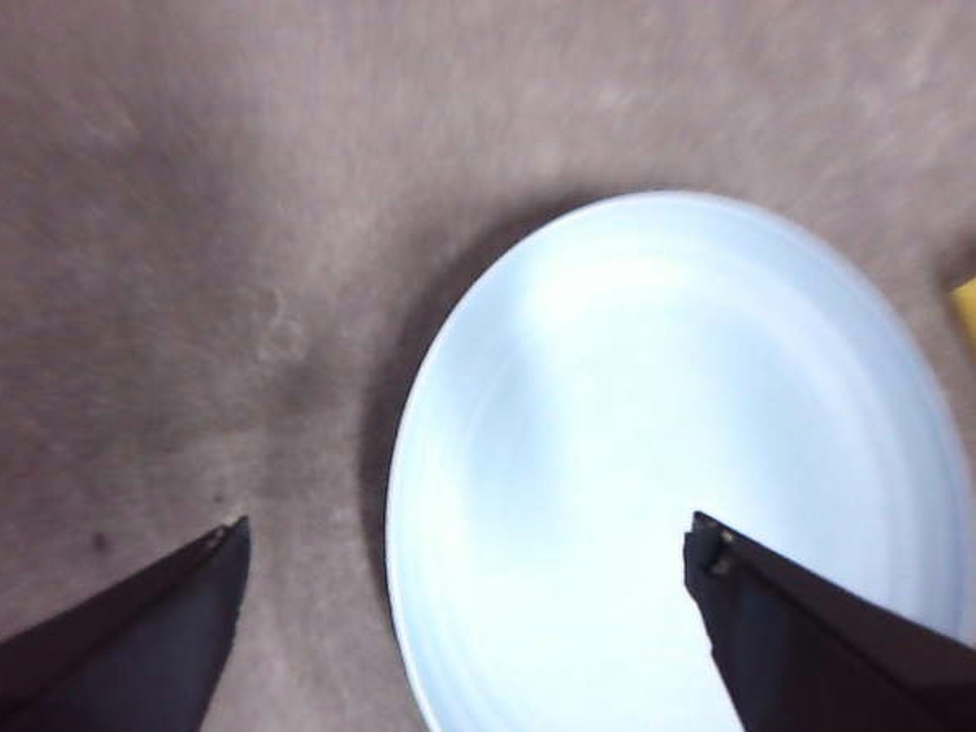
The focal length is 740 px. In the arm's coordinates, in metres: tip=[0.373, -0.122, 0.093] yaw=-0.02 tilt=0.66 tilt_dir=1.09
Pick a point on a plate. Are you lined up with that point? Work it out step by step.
Plate: pixel (671, 356)
Where the gripper would land if it went straight down: (376, 547)
Error right in the image: about 0.098 m
Error up in the image: about 0.062 m
Image right, in the arm's axes = (cos(yaw), sin(yaw)) = (cos(-0.02), sin(-0.02)) = (1.000, -0.020)
Image up, in the arm's axes = (-sin(yaw), cos(yaw)) = (0.020, 1.000)
Move = error right * image right + error up * image up = 0.098 * (1.000, -0.020) + 0.062 * (0.020, 1.000) = (0.099, 0.060) m
Goal = tip + move = (0.373, -0.122) + (0.099, 0.060) = (0.472, -0.062) m
Length of the move = sqrt(0.099^2 + 0.060^2) = 0.116 m
Lined up (within 0.02 m)? 0.116 >= 0.02, so no
